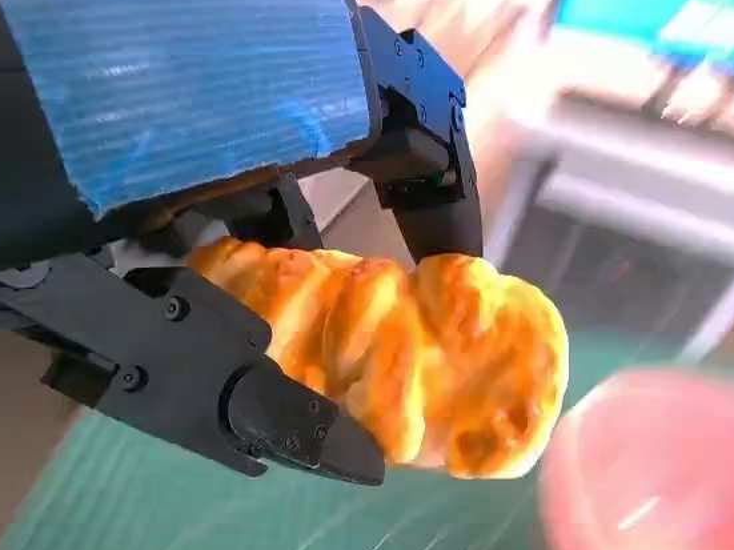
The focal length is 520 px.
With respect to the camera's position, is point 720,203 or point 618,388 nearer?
point 618,388

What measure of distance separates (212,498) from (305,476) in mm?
53

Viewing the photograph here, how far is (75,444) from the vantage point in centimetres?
29.1

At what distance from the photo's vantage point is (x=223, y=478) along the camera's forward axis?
11.41 inches

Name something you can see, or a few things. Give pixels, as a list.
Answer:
- roll (424, 369)

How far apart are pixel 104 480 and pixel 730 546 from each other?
0.344 m

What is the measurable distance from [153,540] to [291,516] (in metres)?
0.069

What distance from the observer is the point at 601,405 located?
0.871 ft

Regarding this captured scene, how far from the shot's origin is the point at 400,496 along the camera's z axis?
0.301 meters

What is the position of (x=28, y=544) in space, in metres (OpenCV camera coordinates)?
(-0.159, 0.126, 0.243)

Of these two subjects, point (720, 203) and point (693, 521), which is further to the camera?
point (720, 203)

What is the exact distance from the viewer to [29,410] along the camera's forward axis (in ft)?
0.984

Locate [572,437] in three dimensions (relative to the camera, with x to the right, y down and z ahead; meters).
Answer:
(0.095, 0.075, 0.236)

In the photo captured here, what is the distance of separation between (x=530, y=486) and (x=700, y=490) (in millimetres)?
95

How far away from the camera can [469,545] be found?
283mm

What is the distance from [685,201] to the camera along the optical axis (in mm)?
856

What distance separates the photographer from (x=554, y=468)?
0.713 ft
